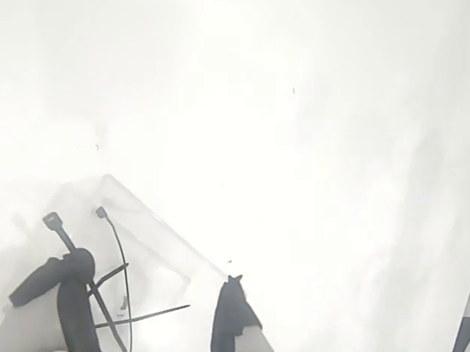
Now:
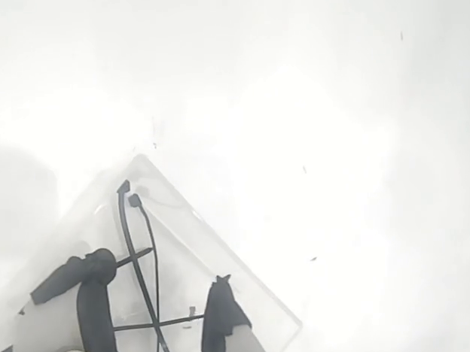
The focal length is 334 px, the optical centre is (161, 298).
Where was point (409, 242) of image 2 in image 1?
[302, 255]
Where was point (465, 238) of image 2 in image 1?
[343, 255]
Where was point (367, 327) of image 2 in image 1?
[272, 324]
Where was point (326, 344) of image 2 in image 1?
hidden
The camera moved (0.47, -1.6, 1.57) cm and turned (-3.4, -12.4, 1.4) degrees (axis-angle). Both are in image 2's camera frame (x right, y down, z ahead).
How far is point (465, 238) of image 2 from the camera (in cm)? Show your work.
In image 1: (343, 255)
Lens distortion: small
With the camera's turn undone = (343, 255) rotated by (3.4, 12.4, -1.4) degrees = (452, 220)
Disparity in y = 220 − 238 = -18 px
Pixels from centre = 220 − 298 = -78 px
Depth = (focal length × move down − pixels from centre × move ahead) / disparity = (334 × (-1.6) − (-78) × 1.57) / (-18) = (-534.4 − (-122.46)) / (-18) = -411.94 / (-18) = 22.9 cm
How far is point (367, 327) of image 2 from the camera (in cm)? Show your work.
In image 1: (272, 324)
Lens distortion: small
With the camera's turn undone = (272, 324) rotated by (3.4, 12.4, -1.4) degrees = (360, 302)
Disparity in y = 302 − 327 = -25 px
Pixels from centre = 302 − 298 = 4 px
Depth = (focal length × move down − pixels from centre × move ahead) / disparity = (334 × (-1.6) − 4 × 1.57) / (-25) = (-534.4 − 6.28) / (-25) = -540.68 / (-25) = 21.6 cm
